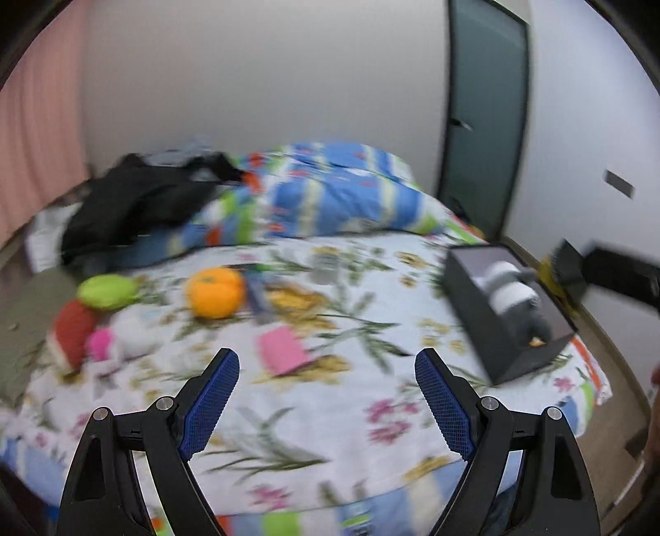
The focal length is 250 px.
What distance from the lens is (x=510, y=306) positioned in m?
0.389

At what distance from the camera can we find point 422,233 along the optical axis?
82.8cm

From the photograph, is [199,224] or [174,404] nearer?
[174,404]

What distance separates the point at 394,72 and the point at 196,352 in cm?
155.1

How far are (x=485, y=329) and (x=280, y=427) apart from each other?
403mm

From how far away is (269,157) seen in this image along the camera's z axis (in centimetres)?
103.7

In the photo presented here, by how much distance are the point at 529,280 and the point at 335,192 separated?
588 millimetres

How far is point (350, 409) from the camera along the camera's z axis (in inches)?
14.69

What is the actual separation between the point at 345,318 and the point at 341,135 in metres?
1.103

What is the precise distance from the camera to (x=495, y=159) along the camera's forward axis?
56.78 inches

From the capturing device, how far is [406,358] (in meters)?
0.452

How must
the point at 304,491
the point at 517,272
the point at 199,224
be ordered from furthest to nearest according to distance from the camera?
1. the point at 199,224
2. the point at 517,272
3. the point at 304,491

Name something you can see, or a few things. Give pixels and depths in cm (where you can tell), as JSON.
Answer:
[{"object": "orange plush", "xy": [215, 292], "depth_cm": 51.0}, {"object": "pink card", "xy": [283, 351], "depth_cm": 45.7}, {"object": "green plush", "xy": [106, 292]}, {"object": "dark door", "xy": [482, 123], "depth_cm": 125.4}, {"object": "red plush", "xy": [71, 330]}, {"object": "dark open box", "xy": [474, 297], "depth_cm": 45.6}]

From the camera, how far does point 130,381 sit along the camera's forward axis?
373 millimetres

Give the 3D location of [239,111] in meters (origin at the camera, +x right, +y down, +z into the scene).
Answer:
(-0.456, -0.861, 1.014)

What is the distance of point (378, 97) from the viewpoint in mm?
1108

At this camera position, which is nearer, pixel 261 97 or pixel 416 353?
pixel 416 353

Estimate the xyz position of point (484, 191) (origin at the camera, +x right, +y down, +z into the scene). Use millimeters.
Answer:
(1182, -697, 1600)
